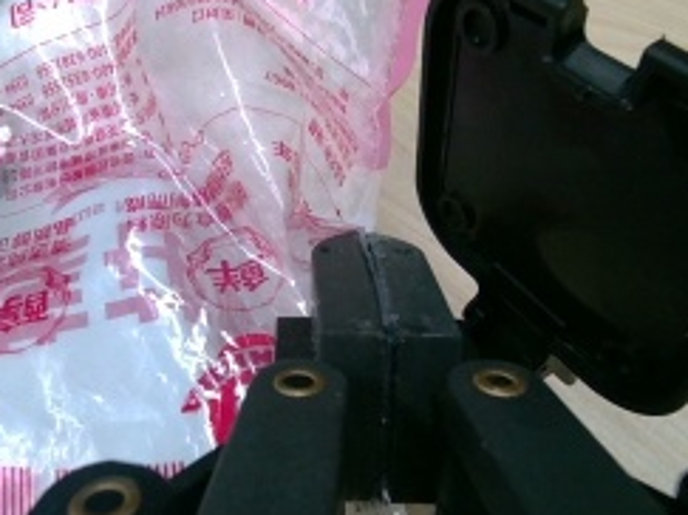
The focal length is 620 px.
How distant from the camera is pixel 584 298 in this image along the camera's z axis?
12.4 cm

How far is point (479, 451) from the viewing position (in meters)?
0.064

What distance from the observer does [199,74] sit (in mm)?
147

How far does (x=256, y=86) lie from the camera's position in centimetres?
14.8

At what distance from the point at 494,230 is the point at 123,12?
0.347 ft

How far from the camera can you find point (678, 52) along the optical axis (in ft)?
0.270

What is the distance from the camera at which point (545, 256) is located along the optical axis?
12.8 cm

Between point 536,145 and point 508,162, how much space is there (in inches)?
0.40

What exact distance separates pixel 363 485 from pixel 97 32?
128 mm

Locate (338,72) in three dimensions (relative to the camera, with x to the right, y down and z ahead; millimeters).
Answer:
(-2, -49, 162)

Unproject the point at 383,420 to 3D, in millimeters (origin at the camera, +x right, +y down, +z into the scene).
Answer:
(5, 22, 83)

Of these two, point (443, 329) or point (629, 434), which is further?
point (629, 434)

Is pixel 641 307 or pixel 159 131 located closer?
pixel 641 307

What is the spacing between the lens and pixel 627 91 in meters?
0.090

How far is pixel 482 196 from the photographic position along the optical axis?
0.137m

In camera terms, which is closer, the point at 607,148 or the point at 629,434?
the point at 607,148

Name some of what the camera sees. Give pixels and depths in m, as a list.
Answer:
- bag [134,247]: 0.126 m

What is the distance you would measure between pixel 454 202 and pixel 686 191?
0.060m
